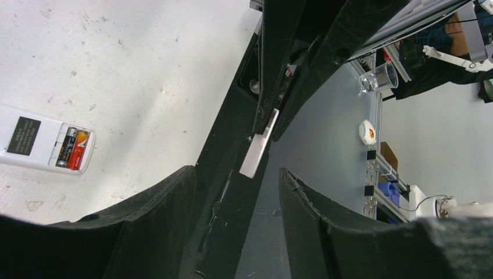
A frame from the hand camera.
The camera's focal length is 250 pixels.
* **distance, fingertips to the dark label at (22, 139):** 0.234 m
